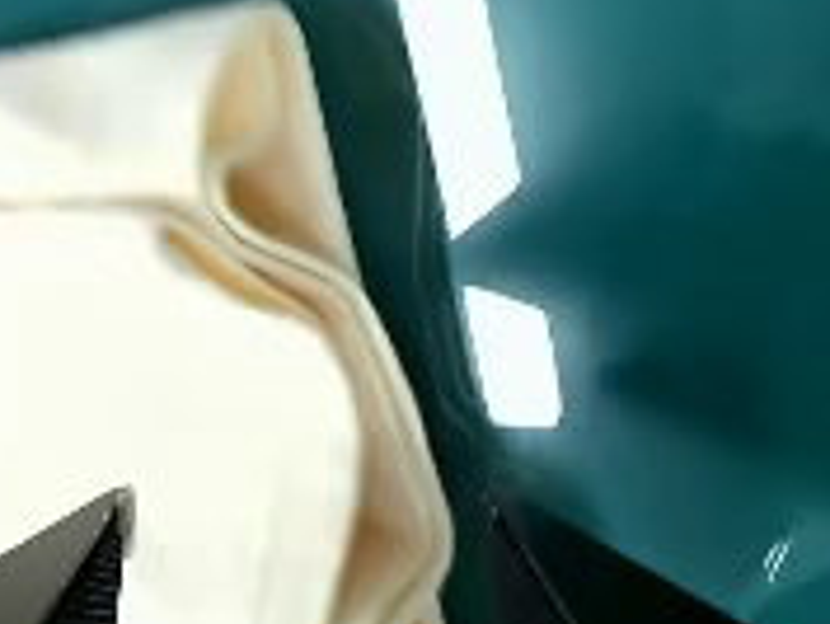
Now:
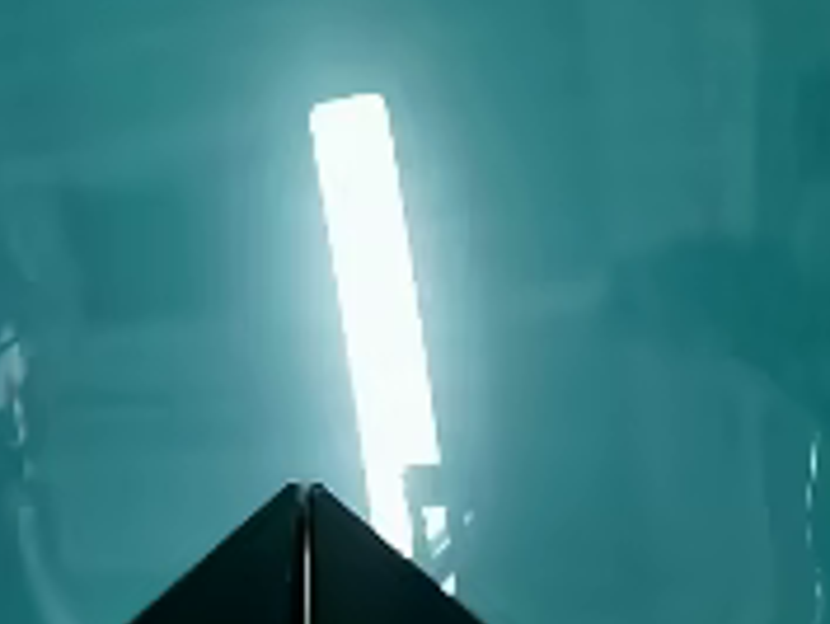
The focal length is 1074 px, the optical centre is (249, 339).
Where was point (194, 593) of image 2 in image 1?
on the gripper
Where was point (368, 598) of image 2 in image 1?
on the gripper
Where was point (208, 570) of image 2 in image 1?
on the gripper
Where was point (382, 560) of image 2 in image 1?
on the gripper
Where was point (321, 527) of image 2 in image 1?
on the gripper
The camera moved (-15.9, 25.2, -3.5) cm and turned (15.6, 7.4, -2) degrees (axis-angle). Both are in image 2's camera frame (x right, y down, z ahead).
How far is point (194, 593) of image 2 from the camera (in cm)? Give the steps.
In image 1: it moves with the camera, so can't triangulate
Depth ≈ 14.7 cm
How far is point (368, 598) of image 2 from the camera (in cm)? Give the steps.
In image 1: it moves with the camera, so can't triangulate
Depth ≈ 14.5 cm
